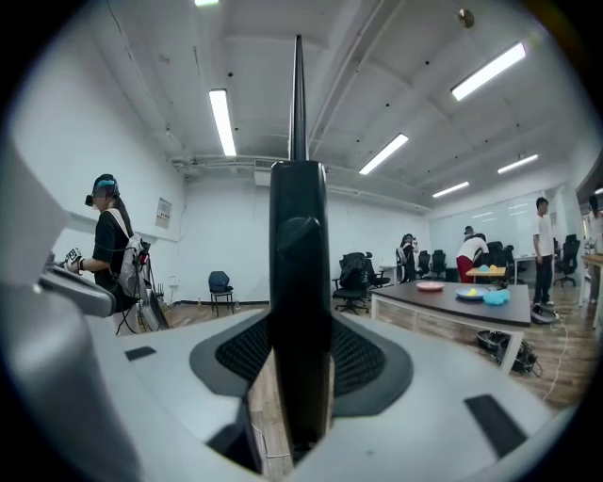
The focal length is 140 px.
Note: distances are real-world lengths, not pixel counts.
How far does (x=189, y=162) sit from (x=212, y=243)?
1761 mm

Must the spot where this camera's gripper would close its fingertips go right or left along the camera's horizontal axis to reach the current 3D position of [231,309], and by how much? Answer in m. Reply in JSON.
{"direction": "left", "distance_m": 1.439}

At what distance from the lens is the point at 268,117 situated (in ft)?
6.094

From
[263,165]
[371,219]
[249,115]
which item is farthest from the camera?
[371,219]

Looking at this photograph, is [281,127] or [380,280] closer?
[281,127]

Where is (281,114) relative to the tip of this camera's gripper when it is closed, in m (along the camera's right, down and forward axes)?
(-0.344, -2.112, 1.722)

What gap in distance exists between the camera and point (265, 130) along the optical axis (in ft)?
6.939

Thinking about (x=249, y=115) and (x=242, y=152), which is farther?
(x=242, y=152)

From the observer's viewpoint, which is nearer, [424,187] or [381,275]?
[381,275]

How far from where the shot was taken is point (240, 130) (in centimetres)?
202.8

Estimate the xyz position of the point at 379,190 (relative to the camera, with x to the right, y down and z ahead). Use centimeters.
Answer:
(229.6, -152.3, 383.1)

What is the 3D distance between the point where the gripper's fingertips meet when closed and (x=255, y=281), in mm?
3130

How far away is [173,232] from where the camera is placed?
2356mm

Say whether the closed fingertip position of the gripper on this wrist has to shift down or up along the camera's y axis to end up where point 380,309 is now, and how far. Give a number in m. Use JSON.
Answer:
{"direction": "down", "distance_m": 1.258}

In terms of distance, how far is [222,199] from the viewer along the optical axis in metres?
2.919

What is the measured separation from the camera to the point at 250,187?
10.183ft

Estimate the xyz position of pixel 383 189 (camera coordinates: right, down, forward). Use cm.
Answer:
(250.5, -159.4, 389.2)

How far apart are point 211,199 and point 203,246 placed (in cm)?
108.7

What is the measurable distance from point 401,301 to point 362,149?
3.223 meters

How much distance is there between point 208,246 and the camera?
9.033 ft

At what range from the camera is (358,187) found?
11.925ft

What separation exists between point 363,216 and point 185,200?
454.8 centimetres

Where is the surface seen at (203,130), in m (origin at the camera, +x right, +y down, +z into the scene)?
(-1.702, -1.910, 1.764)

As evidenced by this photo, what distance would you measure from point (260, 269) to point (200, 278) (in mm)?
1362

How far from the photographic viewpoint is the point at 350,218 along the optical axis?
359.5cm

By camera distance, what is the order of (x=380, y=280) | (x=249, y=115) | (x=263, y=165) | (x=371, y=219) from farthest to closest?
(x=371, y=219)
(x=380, y=280)
(x=263, y=165)
(x=249, y=115)

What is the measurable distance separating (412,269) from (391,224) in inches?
63.31
